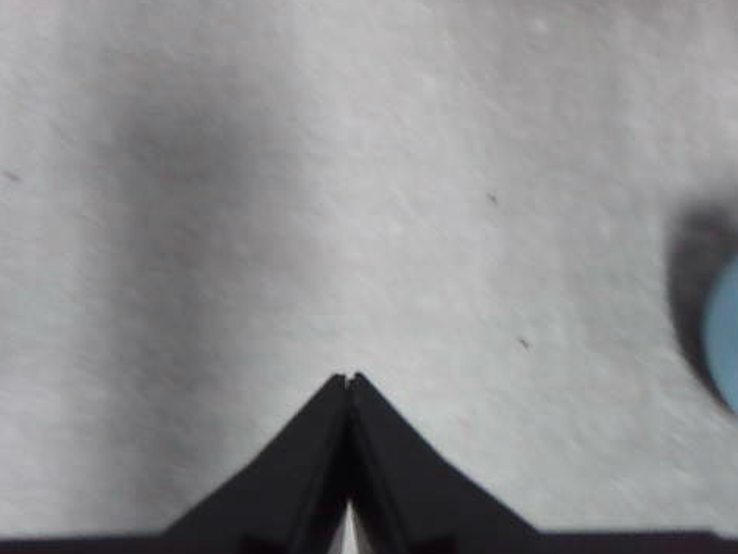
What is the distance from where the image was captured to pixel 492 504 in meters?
0.086

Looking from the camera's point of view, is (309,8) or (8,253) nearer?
(8,253)

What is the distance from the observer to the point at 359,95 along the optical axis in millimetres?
342

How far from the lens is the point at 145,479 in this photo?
0.280 meters

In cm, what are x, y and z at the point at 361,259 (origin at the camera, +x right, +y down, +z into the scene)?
(-0.4, -0.8, 32.5)

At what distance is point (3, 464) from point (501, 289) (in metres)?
0.225

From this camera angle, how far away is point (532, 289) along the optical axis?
0.349m

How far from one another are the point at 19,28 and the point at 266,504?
0.950 ft

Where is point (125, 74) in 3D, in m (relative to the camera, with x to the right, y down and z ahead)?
(-0.108, -0.090, 0.310)

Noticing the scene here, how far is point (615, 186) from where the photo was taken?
0.376m

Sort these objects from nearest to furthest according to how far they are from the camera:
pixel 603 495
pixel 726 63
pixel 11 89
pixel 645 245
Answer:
1. pixel 11 89
2. pixel 603 495
3. pixel 645 245
4. pixel 726 63

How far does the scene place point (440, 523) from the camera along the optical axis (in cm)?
8.1

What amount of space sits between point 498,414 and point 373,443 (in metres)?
0.239

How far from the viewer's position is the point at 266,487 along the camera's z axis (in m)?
0.090

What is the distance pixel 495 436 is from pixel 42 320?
0.201 m

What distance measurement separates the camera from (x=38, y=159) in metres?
0.292

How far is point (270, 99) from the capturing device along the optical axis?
328 millimetres

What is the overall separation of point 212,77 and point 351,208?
0.289 feet

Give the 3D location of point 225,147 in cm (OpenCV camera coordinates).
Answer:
(-6.5, -5.9, 31.7)

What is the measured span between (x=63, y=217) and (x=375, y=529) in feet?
0.783

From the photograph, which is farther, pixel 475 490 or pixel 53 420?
pixel 53 420

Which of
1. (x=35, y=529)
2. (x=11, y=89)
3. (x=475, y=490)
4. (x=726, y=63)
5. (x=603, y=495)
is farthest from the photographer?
(x=726, y=63)
